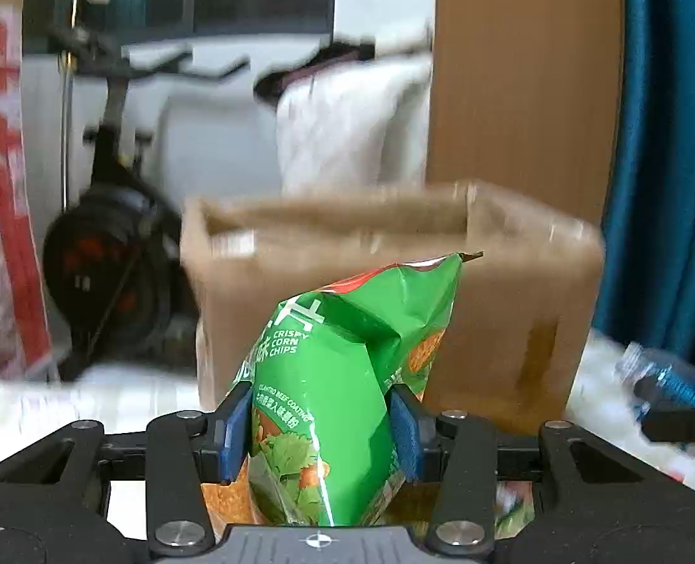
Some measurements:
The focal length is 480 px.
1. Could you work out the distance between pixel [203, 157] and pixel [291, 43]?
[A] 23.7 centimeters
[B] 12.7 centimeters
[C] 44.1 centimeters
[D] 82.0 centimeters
[C]
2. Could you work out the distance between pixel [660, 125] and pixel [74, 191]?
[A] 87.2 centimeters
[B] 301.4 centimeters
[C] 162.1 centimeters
[C]
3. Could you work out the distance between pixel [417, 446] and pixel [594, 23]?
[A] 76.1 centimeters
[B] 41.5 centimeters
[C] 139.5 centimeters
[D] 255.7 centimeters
[A]
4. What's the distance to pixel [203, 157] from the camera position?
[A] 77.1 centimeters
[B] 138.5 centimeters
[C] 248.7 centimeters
[B]
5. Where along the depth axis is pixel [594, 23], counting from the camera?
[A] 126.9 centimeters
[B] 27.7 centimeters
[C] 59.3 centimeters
[C]
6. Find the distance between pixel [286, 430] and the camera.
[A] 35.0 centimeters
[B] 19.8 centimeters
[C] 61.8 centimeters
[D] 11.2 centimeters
[D]
